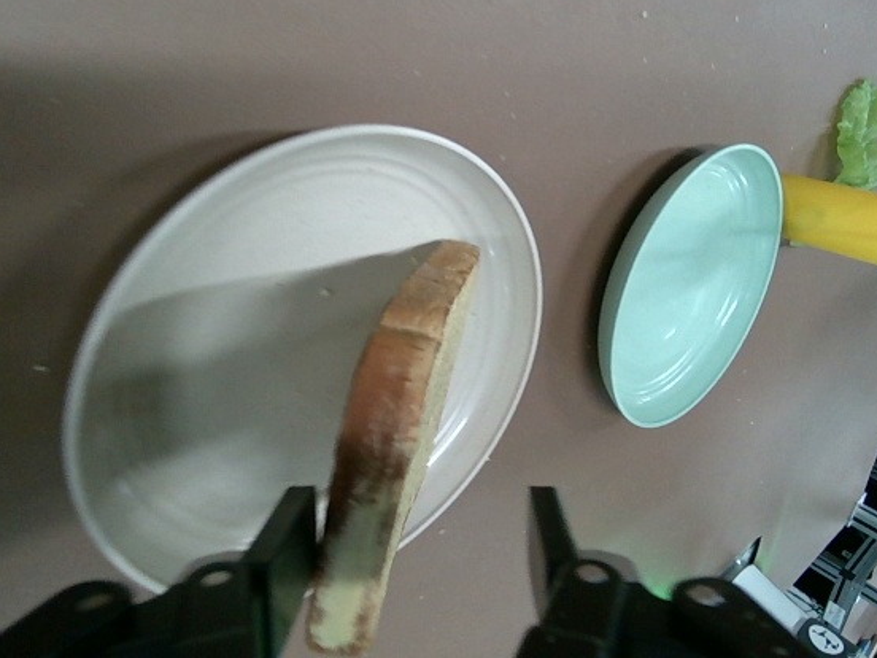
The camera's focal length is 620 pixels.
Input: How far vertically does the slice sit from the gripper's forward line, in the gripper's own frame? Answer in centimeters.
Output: up: 4.2 centimetres
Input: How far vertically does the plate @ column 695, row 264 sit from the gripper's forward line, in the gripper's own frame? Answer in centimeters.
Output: up: 5.1 centimetres
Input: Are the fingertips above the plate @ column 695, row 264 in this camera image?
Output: no
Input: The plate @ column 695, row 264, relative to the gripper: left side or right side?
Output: right
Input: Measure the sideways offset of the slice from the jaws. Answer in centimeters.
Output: left: 0.3 centimetres
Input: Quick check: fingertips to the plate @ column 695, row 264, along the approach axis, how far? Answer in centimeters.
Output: around 28.7 centimetres
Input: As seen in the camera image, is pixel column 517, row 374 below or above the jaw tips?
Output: above
